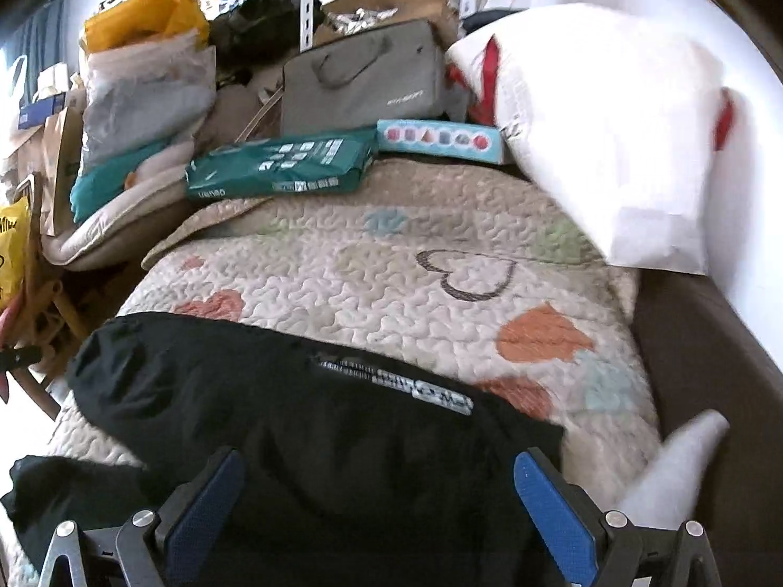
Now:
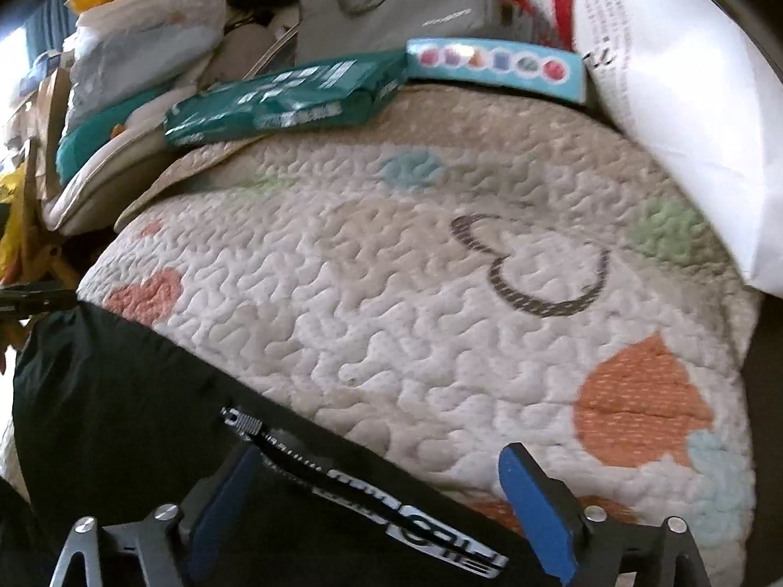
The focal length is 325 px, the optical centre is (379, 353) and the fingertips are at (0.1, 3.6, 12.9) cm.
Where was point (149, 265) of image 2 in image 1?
[206, 288]
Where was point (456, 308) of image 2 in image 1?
[425, 301]
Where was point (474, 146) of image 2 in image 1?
[426, 204]
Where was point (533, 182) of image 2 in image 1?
[466, 224]
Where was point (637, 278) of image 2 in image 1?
[534, 275]
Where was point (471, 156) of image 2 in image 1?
[424, 211]
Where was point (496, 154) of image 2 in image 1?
[441, 208]
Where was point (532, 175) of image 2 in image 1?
[465, 220]
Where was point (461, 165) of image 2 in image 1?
[419, 218]
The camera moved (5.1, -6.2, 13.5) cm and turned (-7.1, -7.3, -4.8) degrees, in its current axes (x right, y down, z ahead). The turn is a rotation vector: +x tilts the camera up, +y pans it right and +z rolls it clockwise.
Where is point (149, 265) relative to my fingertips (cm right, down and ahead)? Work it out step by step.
Match in image 1: (206, 288)
Lens distortion: too large to triangulate
Depth by eye ≈ 23.7 cm
Right of the camera ≈ -21.3 cm
Down from the camera ≈ -8.2 cm
Offset = (right, down, depth) - fingertips = (-21.3, -8.2, 23.7) - (0.1, 3.6, 12.9) = (-21.4, -11.8, 10.8) cm
Between the fingers? no
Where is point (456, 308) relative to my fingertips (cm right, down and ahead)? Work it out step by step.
Match in image 1: (425, 301)
Lens distortion: small
With the camera's turn undone = (425, 301) rotated by (7.1, 7.3, 4.8) degrees = (476, 263)
Disparity in y = 263 - 308 = -45 px
Pixels from centre = 263 - 353 = -90 px
Depth = (focal length * move down - pixels from centre * move ahead) / disparity = (325 * (-6.2) - (-90) * 13.5) / (-45) = (-2015 - (-1215)) / (-45) = -800 / (-45) = 17.8 cm
Right of the camera = (x - centre x) * depth / focal length = (456 - 379) * 17.8 / 325 = 4.2 cm
Down from the camera = (y - centre y) * depth / focal length = (308 - 353) * 17.8 / 325 = -2.5 cm
Offset = (right, down, depth) - fingertips = (4.2, -2.5, 17.8) - (0.1, 3.6, 12.9) = (4.1, -6.1, 4.9) cm
Between the fingers? no
